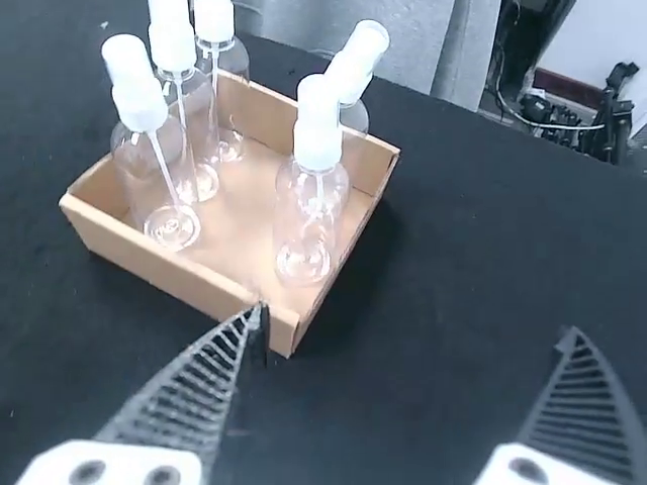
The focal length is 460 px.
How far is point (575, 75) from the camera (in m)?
1.219
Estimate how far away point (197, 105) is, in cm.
27.1
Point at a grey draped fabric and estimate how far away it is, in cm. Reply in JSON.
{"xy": [439, 53], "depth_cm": 57.4}
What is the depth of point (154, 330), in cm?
27.0
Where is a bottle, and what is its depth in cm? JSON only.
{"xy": [313, 186], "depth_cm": 23.6}
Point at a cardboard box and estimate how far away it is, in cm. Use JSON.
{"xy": [218, 275], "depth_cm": 23.6}
